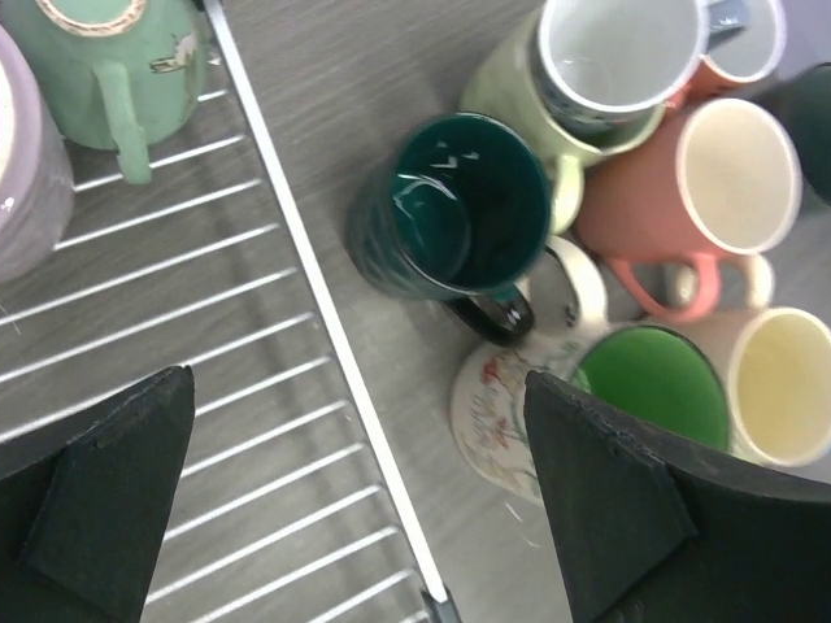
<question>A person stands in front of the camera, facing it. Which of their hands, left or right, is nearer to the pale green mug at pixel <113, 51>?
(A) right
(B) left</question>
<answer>A</answer>
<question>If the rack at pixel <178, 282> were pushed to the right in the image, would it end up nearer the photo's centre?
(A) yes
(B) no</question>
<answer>A</answer>
